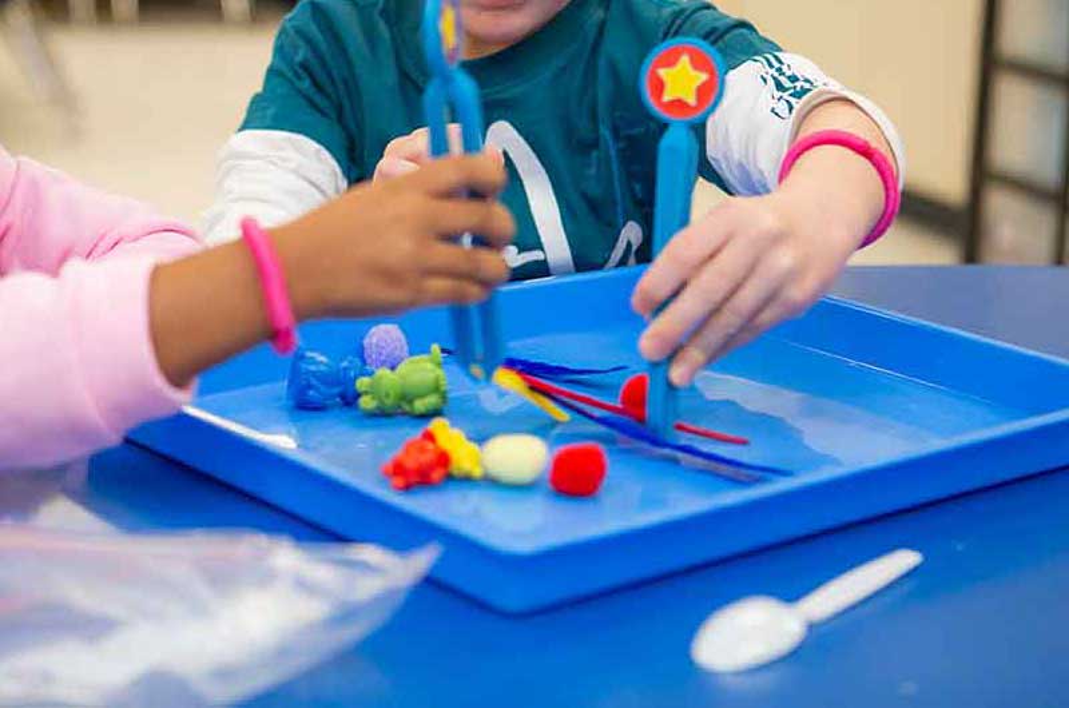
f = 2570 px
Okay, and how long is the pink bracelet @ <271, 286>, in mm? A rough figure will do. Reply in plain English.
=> Approximately 54 mm.
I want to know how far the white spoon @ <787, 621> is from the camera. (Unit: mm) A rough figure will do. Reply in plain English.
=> It's roughly 981 mm from the lens.
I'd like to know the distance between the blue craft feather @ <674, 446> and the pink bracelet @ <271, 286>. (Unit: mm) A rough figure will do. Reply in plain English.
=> Roughly 224 mm in a straight line.
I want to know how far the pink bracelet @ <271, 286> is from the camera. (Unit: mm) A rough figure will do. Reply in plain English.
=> Approximately 999 mm.
